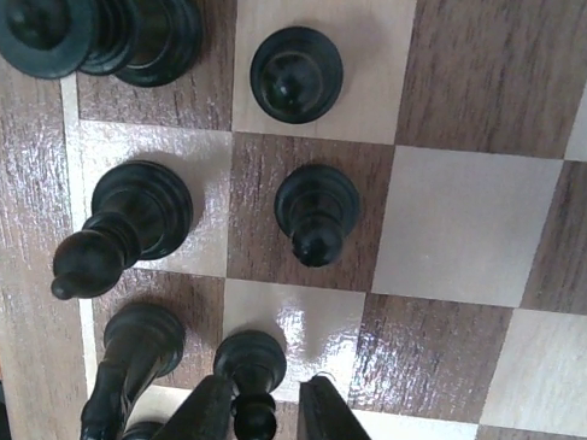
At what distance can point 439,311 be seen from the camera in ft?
0.324

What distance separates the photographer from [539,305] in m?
0.097

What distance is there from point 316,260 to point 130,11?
0.042 metres

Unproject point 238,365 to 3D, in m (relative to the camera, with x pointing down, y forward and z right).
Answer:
(0.031, 0.098, -0.012)

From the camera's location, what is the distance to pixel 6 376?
0.110m

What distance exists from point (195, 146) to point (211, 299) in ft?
0.108

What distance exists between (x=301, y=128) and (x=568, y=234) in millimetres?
54

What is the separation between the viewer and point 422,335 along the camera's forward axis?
10.1cm

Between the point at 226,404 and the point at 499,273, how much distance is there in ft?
0.192

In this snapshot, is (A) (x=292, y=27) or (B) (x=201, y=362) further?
(B) (x=201, y=362)

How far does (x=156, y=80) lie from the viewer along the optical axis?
7.9 centimetres

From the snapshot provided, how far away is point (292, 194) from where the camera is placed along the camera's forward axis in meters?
0.085

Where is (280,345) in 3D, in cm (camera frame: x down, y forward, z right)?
(2.8, 10.3, -0.3)

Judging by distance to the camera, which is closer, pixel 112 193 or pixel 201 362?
pixel 112 193

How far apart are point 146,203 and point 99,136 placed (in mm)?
18

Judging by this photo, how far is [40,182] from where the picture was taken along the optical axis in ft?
0.304

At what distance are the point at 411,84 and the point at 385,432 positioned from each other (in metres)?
0.078

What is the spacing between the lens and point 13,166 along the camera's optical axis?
0.092 meters

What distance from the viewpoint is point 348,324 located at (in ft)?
0.330

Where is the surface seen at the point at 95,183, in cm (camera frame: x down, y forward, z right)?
(-0.7, 9.2, -4.0)
